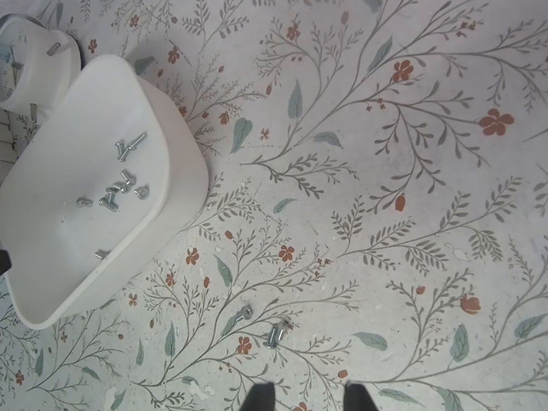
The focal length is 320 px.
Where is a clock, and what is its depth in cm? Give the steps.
Location: (33, 70)
Edge pixels: (12, 111), (46, 29)
Size in the image = sqrt((46 - 12)^2 + (111 - 29)^2) = 89 px
True size ≈ 9.9 cm
Depth = focal length * true size / size in the image = 320 * 9.9 / 89 = 35.6 cm
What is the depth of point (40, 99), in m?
0.380
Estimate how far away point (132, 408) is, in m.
0.344
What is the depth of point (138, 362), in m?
0.344
